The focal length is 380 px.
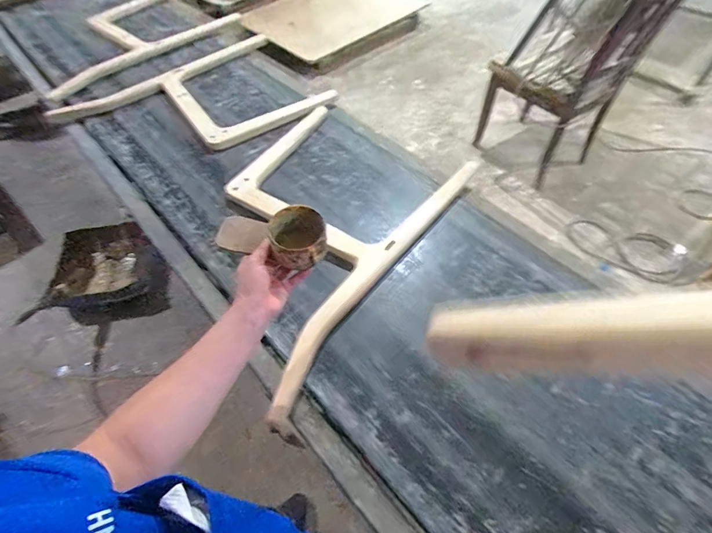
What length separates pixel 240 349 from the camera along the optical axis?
0.475 metres

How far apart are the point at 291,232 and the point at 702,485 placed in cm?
75.1

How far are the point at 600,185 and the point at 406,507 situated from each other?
1.912 metres

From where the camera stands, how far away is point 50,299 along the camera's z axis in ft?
4.684

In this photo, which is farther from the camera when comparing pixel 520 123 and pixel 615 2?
pixel 520 123

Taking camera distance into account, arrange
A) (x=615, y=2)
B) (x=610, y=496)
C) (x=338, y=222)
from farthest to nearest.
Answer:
(x=615, y=2) > (x=338, y=222) > (x=610, y=496)

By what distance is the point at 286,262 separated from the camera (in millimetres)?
519

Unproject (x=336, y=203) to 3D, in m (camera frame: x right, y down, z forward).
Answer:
(-0.050, -0.163, 0.980)

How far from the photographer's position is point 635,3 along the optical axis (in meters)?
1.316

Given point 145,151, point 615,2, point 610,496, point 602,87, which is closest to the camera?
point 610,496

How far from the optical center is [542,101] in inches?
69.04

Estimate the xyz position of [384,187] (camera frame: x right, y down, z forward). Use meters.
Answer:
(0.077, -0.214, 1.037)

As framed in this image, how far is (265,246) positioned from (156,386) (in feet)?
0.728

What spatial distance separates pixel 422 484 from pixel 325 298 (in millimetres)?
392

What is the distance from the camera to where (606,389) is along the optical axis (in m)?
0.688

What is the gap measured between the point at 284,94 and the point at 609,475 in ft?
4.488

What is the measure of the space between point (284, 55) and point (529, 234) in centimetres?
211.3

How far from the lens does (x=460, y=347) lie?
23.2 centimetres

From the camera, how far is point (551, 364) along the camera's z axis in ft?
0.691

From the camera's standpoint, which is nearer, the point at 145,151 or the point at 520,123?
the point at 145,151

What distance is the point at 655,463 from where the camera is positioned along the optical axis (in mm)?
618

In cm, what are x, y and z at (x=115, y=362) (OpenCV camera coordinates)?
(-95.4, 38.3, 151.2)

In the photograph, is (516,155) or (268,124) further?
(516,155)
